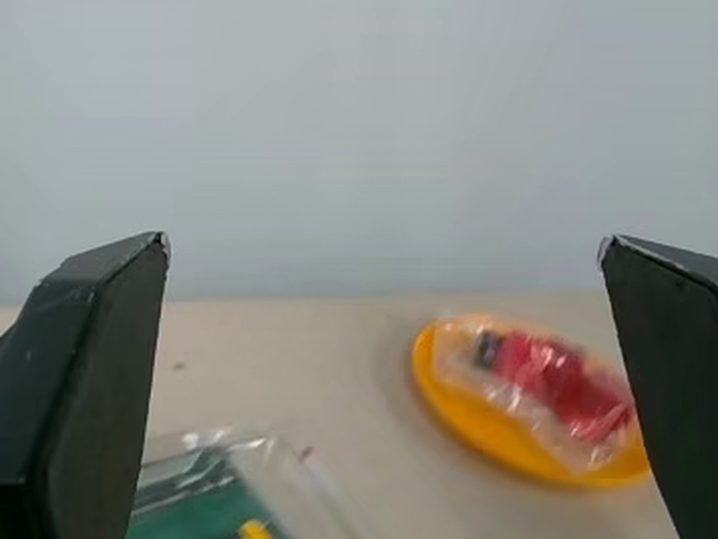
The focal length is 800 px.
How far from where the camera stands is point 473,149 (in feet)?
2.759

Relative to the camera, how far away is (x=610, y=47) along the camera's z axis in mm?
856

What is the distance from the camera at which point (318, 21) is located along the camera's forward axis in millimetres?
691

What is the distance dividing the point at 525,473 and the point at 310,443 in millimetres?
148

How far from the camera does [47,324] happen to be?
0.238 ft

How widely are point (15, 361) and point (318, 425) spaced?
0.460 metres

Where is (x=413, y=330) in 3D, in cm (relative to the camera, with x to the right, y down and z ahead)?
(4.4, 5.0, 65.8)

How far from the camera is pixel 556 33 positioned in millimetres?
813

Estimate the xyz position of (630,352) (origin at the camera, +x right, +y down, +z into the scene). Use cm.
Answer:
(3.4, 1.0, 10.1)

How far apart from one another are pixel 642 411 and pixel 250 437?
0.413 meters

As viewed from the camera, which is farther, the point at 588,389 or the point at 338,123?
the point at 338,123

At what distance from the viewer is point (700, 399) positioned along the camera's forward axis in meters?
0.082

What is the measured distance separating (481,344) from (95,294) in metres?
0.556

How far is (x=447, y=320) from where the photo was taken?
2.124 feet

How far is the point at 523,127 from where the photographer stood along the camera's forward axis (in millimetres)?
857

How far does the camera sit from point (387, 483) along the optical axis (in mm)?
490

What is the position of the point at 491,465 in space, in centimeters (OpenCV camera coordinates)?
(8.7, 12.9, 53.5)

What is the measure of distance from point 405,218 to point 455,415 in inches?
13.20

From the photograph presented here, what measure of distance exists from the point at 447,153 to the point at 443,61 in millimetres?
101
